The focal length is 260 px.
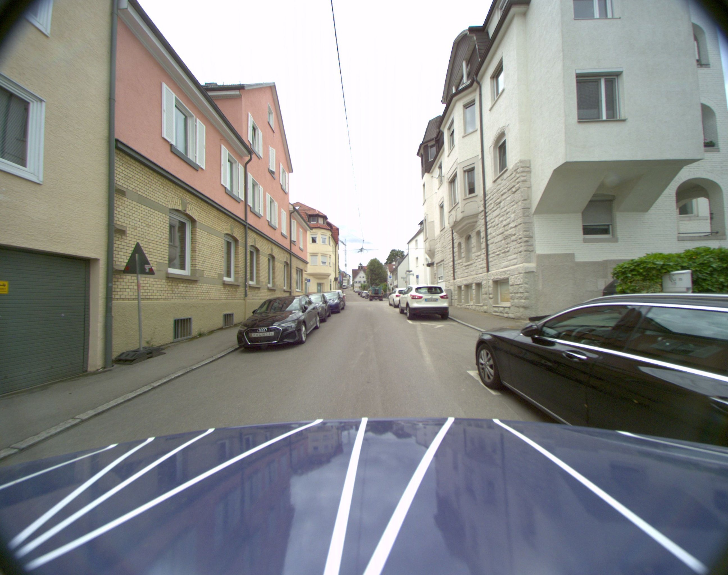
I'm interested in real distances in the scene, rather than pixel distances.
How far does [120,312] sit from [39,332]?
1.32 meters

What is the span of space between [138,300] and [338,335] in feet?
18.1

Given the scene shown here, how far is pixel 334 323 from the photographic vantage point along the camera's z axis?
1210cm

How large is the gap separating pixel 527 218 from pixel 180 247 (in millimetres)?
12085

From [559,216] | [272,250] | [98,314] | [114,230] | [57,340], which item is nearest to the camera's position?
[57,340]

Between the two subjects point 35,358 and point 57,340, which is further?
point 57,340

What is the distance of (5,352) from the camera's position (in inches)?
165

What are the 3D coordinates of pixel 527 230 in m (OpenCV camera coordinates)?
(5.82, -2.13, 9.17)

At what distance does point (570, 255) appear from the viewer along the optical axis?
29.9 ft

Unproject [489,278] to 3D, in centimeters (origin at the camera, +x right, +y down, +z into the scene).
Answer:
(571, -55, 1181)

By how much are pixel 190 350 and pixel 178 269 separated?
2963 millimetres

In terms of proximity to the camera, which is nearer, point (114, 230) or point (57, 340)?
point (57, 340)

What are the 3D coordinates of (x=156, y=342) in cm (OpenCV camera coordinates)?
(-564, 140, 692)

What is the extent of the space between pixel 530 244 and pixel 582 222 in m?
2.04

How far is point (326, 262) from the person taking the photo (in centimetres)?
3690

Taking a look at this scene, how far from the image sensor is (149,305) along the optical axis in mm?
6791

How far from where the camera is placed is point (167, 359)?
256 inches

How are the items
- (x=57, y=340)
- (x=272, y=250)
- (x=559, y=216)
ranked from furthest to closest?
(x=272, y=250)
(x=559, y=216)
(x=57, y=340)

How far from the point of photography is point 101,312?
5.48 meters

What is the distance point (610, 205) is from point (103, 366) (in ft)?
51.6

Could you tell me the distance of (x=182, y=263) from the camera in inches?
330

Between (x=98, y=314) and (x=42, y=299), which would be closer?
(x=42, y=299)

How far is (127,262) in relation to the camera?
19.7ft
